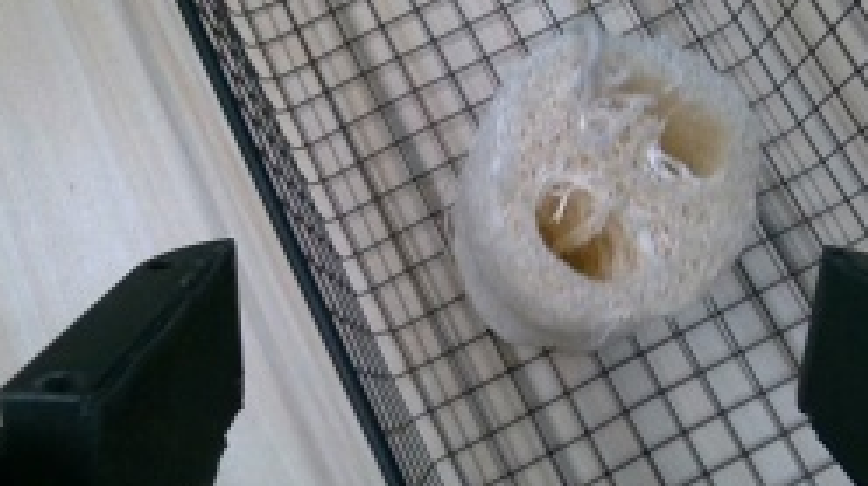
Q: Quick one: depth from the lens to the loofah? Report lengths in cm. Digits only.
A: 16
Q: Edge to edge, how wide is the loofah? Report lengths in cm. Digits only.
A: 6
